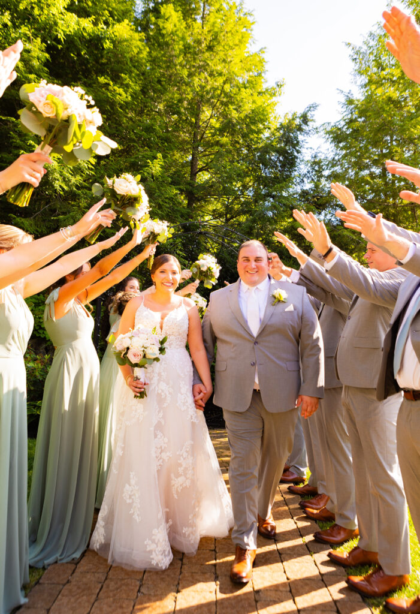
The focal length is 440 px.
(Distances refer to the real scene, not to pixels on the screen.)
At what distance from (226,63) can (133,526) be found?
1490 centimetres

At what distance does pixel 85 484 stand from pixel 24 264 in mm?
2534

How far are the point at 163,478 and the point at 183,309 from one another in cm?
156

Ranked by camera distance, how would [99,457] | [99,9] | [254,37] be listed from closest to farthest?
[99,457] < [99,9] < [254,37]

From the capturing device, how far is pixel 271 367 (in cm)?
379

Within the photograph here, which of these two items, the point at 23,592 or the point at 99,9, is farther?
the point at 99,9

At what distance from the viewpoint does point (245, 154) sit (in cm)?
1473

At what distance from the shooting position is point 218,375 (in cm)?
398

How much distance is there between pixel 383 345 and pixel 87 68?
42.3ft

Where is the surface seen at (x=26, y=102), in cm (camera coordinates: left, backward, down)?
(102, -245, -114)

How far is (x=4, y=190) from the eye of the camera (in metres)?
2.36

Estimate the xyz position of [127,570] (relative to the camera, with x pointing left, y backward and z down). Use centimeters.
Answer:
(66, -349, 209)

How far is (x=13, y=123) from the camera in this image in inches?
411

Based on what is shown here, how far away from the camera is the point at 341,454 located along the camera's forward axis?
4246mm

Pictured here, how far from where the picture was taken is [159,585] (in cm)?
328

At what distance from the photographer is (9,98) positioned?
10.9 metres

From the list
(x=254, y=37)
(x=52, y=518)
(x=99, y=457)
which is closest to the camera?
(x=52, y=518)

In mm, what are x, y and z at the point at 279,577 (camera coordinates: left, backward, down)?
(-537, -3393, 2088)

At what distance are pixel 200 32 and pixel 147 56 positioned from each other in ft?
8.00

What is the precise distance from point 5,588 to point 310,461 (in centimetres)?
347

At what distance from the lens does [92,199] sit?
11.0 meters

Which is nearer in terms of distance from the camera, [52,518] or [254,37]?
[52,518]

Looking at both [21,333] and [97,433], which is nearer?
[21,333]
